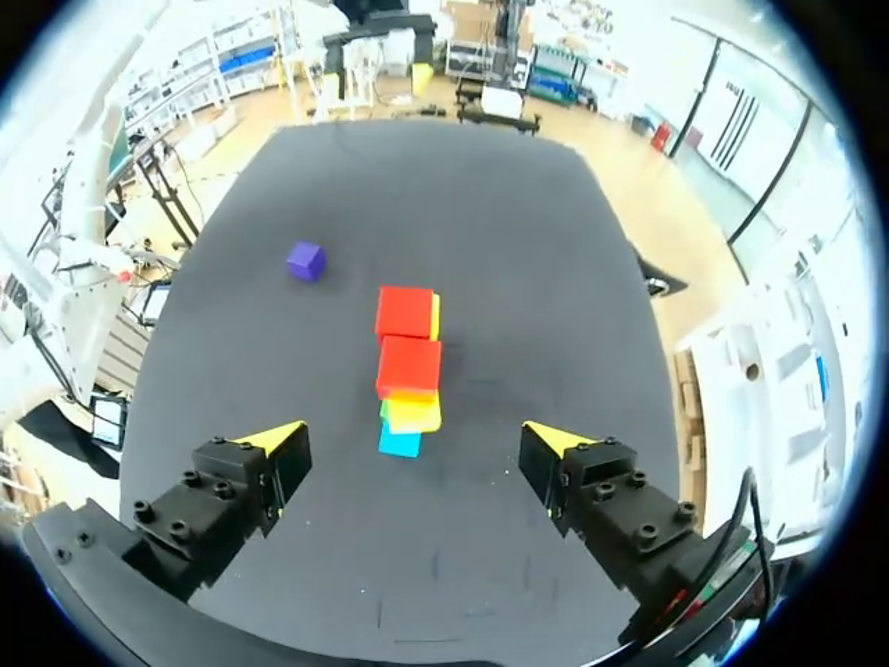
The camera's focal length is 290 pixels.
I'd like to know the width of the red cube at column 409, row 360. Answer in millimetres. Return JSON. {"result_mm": 31}
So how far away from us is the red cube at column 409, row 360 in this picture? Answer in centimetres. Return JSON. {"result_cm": 15.1}
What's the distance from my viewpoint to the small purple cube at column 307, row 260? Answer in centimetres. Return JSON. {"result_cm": 28.8}
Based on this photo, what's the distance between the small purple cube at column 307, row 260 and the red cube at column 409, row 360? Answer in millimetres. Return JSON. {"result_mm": 199}
